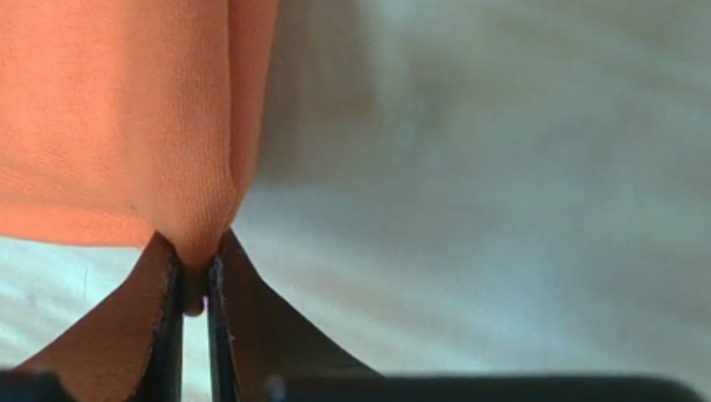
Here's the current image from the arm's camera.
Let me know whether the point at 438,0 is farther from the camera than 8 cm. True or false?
True
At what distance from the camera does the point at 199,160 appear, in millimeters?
It's about 133 mm away.
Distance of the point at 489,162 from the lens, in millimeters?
That's 135 mm.
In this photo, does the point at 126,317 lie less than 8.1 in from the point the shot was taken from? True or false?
True
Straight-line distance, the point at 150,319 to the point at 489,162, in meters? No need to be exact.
About 0.07 m, straight-line.
